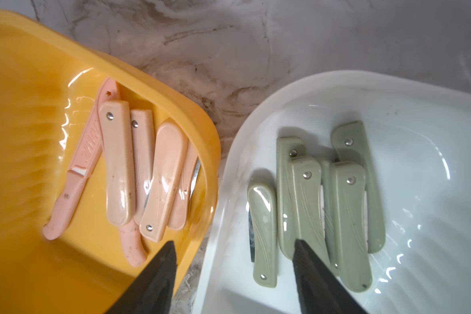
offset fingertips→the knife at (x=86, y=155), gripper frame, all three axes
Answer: Move the gripper 13 cm left, 0 cm up and 8 cm forward.
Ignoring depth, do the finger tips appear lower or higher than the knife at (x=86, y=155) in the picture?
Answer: The finger tips are lower in the picture.
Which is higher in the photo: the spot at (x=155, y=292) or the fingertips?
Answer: In the photo, the fingertips appear higher than the spot at (x=155, y=292).
